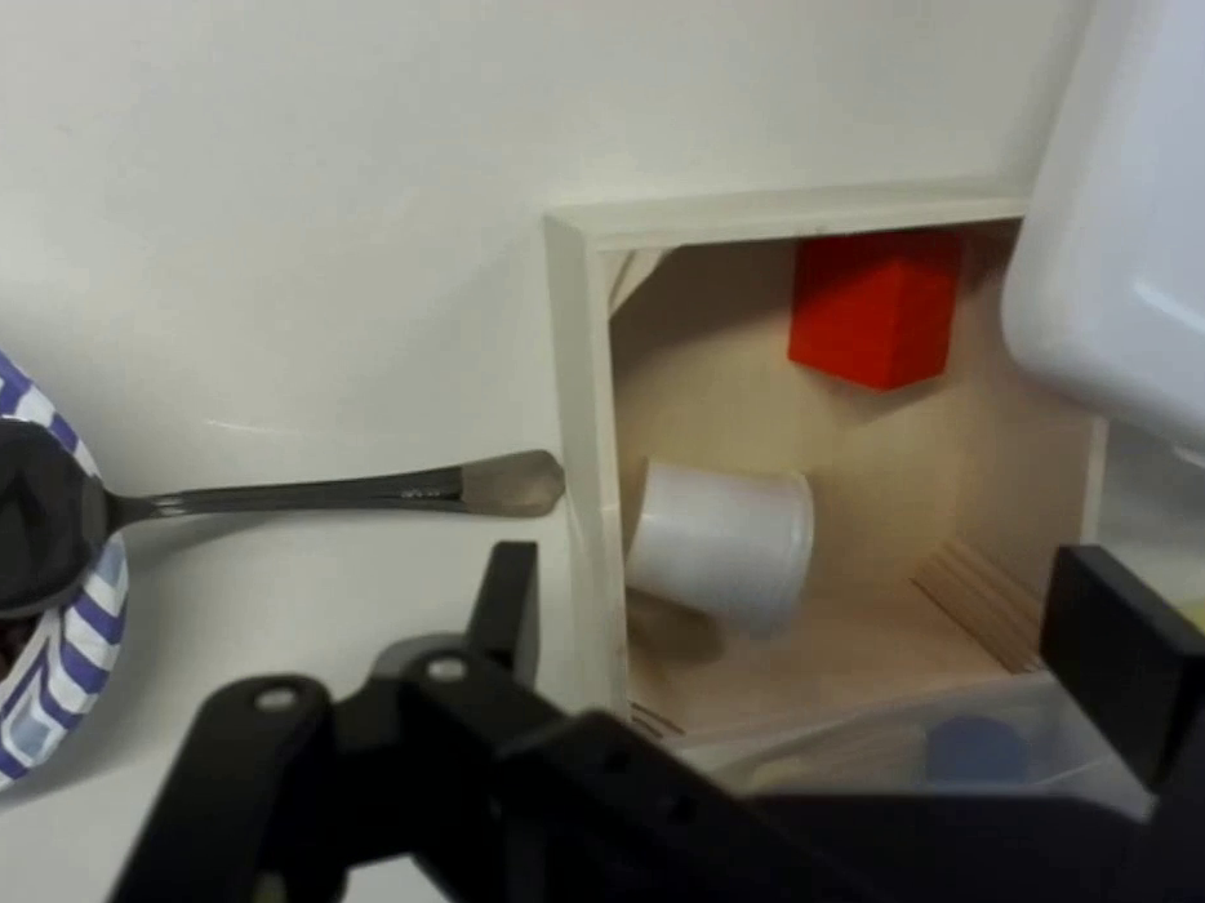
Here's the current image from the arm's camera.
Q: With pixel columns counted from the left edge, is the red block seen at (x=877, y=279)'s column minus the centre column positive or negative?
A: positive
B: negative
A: A
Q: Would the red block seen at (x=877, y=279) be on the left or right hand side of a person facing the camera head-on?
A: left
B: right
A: A
